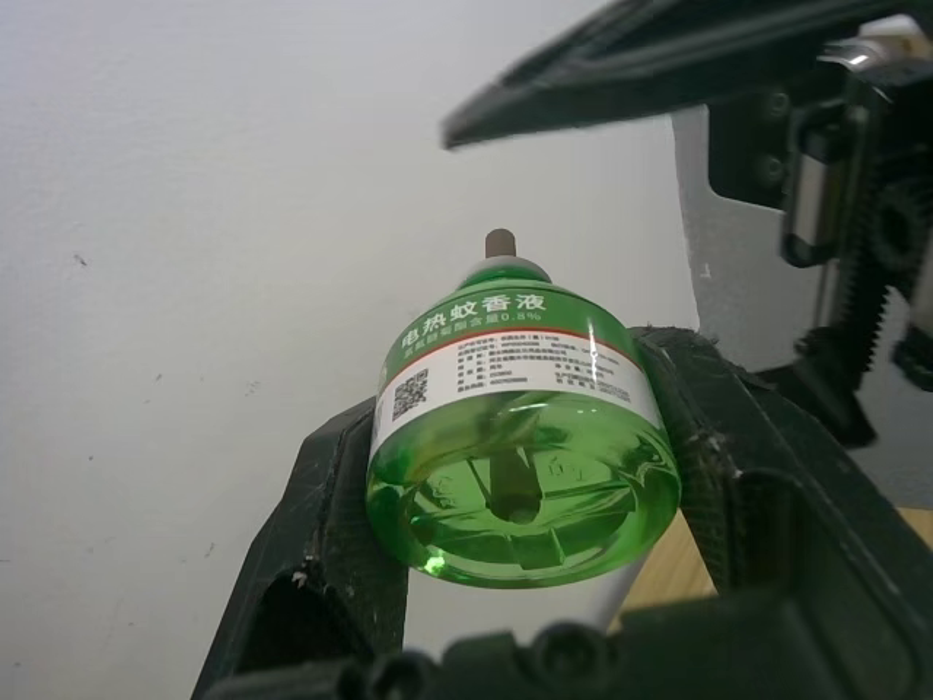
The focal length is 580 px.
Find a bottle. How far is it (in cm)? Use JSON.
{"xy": [522, 473], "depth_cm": 7.3}
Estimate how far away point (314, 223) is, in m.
0.236
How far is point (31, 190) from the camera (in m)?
0.151
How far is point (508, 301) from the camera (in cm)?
7.8
